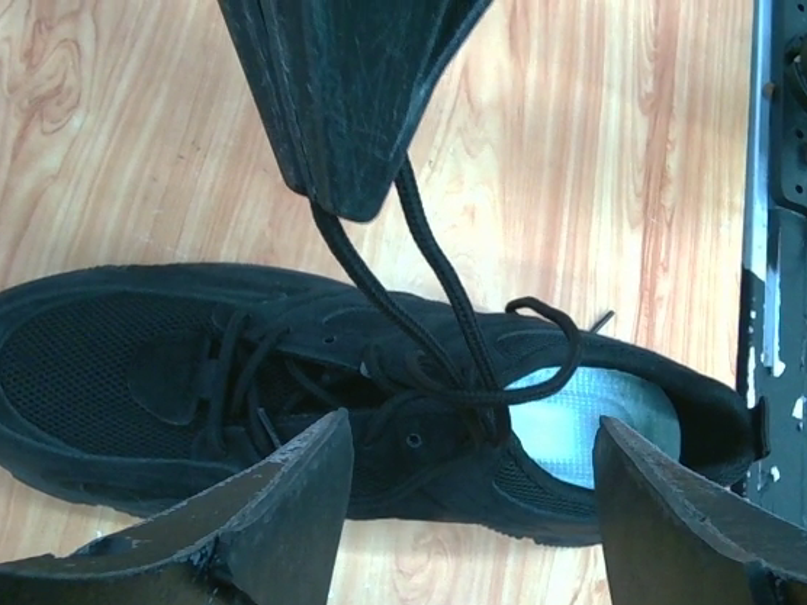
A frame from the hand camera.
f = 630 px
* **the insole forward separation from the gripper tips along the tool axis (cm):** 5.9
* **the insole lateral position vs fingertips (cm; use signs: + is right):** 3.2
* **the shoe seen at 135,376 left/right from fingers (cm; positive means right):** -10.4
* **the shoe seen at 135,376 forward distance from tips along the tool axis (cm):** 3.4
